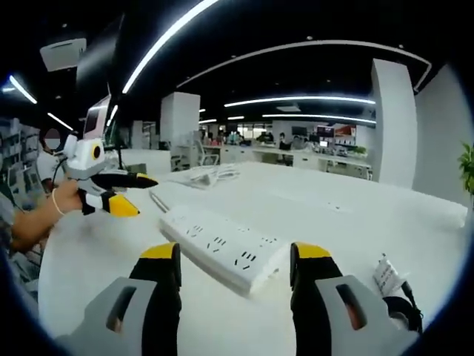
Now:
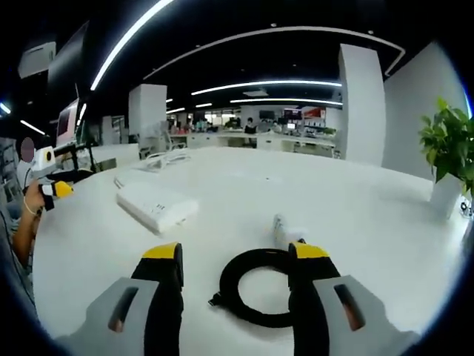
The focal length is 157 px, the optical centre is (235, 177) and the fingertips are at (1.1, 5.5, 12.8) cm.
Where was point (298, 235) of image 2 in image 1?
[404, 280]
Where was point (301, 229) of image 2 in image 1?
[407, 273]
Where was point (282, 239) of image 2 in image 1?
[393, 286]
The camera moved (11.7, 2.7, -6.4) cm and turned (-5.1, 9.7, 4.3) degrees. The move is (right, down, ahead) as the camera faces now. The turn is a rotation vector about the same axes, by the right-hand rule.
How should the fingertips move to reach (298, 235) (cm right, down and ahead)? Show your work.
Match in image 1: (404, 280)
Lens distortion: too large to triangulate
Estimated depth: about 16.9 cm
Right of the camera: about 7.6 cm
Down from the camera: about 7.0 cm
Offset = (right, down, depth) - fingertips = (7.6, 7.0, 16.9) - (1.1, 5.5, 12.8) = (6.5, 1.5, 4.1) cm
Between the fingers? no
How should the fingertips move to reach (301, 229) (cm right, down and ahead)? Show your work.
Match in image 1: (407, 273)
Lens distortion: too large to triangulate
Estimated depth: about 17.4 cm
Right of the camera: about 8.2 cm
Down from the camera: about 6.5 cm
Offset = (right, down, depth) - fingertips = (8.2, 6.5, 17.4) - (1.1, 5.5, 12.8) = (7.1, 1.0, 4.6) cm
Between the fingers? no
